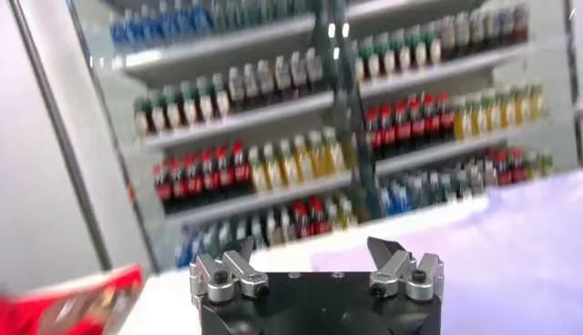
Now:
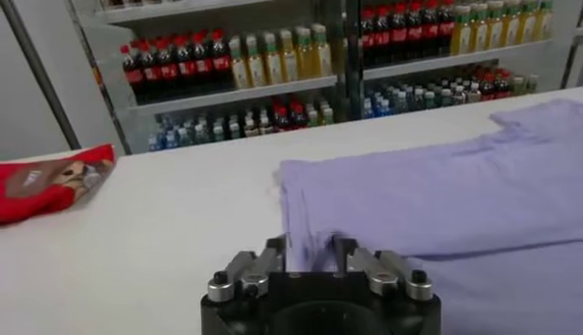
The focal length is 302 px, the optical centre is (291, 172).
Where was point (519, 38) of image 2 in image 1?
[519, 119]
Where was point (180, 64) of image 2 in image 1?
[205, 176]
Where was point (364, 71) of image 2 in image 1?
[376, 164]
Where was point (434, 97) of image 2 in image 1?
[451, 180]
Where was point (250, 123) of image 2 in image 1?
[271, 224]
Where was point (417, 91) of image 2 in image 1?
[432, 175]
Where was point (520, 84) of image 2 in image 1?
[535, 158]
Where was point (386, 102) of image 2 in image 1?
[403, 189]
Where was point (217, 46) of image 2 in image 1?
[237, 157]
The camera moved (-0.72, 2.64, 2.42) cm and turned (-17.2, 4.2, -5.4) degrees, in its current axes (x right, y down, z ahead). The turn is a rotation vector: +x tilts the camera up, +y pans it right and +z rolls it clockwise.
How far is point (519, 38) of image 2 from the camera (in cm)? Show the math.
Same point in image 1: (519, 119)
Lens distortion: small
Without the rotation = (519, 119) rotated by (17.2, -4.2, 5.4) degrees = (513, 46)
Disparity in y = 46 - 38 = 8 px, too small to triangulate
Estimated depth: about 132.1 cm
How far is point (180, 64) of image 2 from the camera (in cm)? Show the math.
Same point in image 1: (205, 176)
Lens distortion: small
Without the rotation = (205, 176) rotated by (17.2, -4.2, 5.4) degrees = (180, 72)
Disparity in y = 72 - 64 = 8 px, too small to triangulate
Estimated depth: about 120.6 cm
